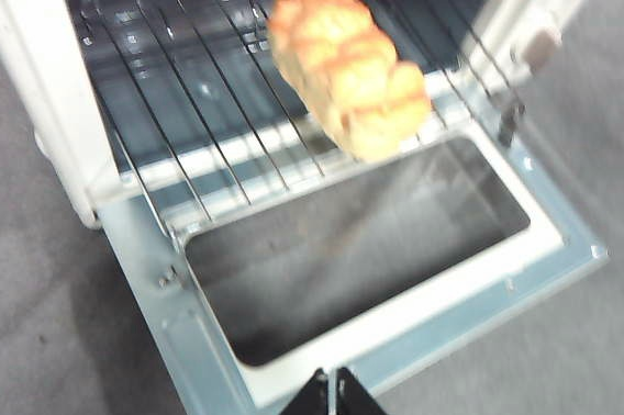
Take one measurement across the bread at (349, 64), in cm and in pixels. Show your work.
True size ≈ 5.8 cm
Endpoints: (304, 103), (385, 34)
Size in pixels = √((385 − 304)² + (103 − 34)²) = 106 px
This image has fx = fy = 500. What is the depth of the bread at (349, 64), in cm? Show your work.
Depth = focal length × true size ÷ size in pixels = 500 × 5.8 ÷ 106 = 27.4 cm
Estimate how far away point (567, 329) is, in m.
0.36
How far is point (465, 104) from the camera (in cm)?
41.3
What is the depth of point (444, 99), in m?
0.39
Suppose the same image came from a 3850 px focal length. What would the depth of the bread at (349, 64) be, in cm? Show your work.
Depth = focal length × true size ÷ size in pixels = 3850 × 5.8 ÷ 106 = 210.7 cm
